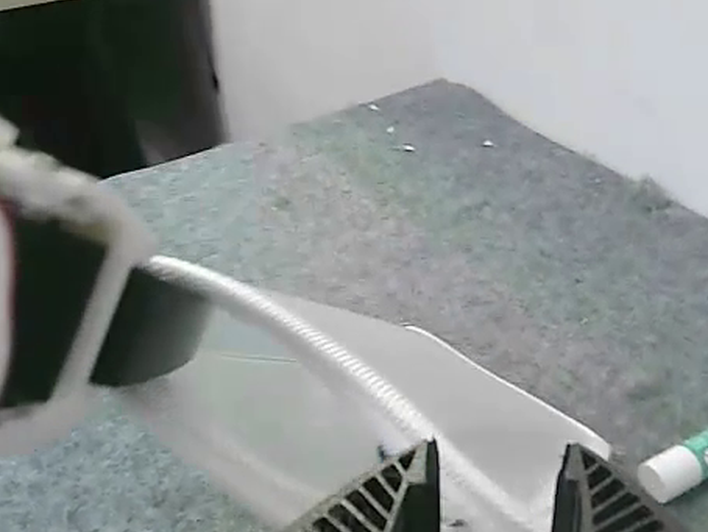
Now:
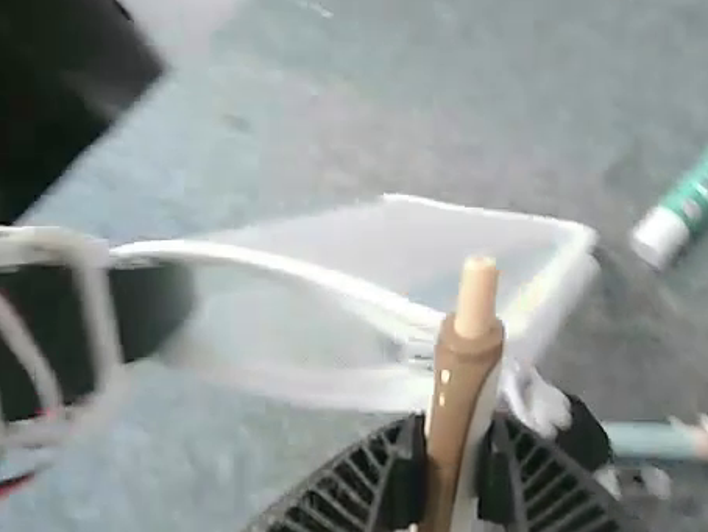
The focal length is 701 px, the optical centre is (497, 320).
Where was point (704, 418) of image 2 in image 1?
out of view
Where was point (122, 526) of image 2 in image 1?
out of view
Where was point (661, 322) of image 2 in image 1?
out of view
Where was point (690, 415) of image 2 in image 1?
out of view
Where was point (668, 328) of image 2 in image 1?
out of view
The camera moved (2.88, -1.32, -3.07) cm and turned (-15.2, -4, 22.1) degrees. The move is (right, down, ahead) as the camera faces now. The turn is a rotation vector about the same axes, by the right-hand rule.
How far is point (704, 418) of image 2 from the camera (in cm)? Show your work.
Match in image 1: out of view, so can't triangulate
Depth ≈ 31.7 cm
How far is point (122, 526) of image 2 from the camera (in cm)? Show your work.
Match in image 1: out of view, so can't triangulate
Depth ≈ 38.3 cm
